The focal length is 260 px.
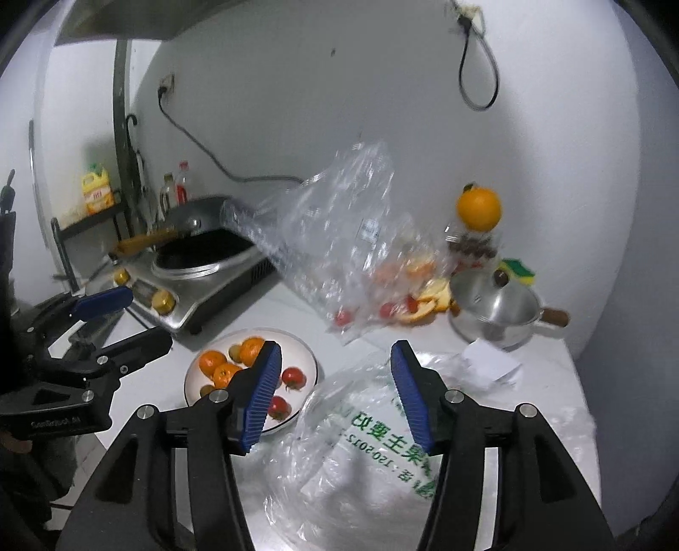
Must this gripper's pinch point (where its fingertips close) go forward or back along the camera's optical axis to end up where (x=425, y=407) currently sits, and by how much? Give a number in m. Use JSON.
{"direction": "back", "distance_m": 0.060}

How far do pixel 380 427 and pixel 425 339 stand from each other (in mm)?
170

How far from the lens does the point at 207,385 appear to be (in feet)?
0.931

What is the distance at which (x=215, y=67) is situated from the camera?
0.565 metres

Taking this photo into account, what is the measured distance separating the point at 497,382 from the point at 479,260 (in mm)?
305

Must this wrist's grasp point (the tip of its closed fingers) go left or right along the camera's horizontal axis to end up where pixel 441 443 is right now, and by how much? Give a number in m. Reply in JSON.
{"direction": "right", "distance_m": 0.028}

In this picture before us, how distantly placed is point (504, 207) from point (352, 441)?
588 millimetres

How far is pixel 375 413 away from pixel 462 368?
0.114 m

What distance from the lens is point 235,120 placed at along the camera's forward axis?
0.641 metres

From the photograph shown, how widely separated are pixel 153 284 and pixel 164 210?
1.657 feet

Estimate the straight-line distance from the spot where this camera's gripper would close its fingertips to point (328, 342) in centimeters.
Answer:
27.3

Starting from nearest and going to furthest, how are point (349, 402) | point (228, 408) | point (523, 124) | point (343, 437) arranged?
point (228, 408)
point (343, 437)
point (349, 402)
point (523, 124)

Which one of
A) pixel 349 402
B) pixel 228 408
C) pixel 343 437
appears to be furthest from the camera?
pixel 349 402

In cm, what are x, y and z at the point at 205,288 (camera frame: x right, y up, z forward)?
(-21.4, -1.9, 39.0)

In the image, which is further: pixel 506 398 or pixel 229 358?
pixel 229 358

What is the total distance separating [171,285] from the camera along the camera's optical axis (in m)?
0.401

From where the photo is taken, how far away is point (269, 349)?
0.347ft

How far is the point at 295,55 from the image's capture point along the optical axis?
19.64 inches

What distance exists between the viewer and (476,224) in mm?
452

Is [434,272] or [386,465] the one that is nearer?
[386,465]

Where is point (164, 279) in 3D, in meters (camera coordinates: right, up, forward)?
(-0.326, -0.006, 0.420)

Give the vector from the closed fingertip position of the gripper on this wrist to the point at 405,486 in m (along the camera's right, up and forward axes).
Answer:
(0.068, -0.173, 0.063)

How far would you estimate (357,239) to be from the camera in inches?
15.90

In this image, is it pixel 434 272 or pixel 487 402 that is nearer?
pixel 487 402

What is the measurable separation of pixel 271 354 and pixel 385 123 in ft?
1.968

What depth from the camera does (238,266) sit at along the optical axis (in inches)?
17.73

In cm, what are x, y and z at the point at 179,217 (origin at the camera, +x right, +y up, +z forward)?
(-36.6, 13.8, 52.3)
